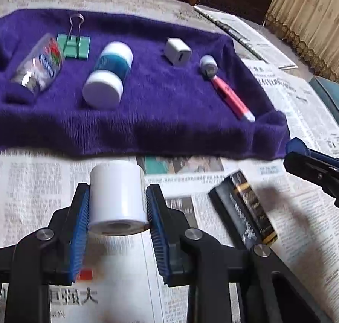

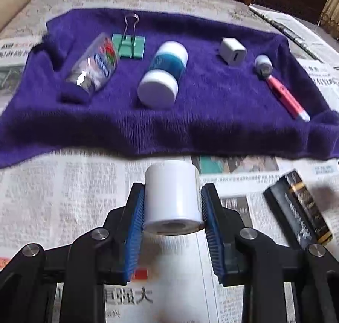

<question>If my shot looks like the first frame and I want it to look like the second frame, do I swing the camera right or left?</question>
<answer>left</answer>
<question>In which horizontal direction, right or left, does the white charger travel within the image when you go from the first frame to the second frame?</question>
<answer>right</answer>
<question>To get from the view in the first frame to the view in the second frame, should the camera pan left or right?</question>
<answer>left</answer>
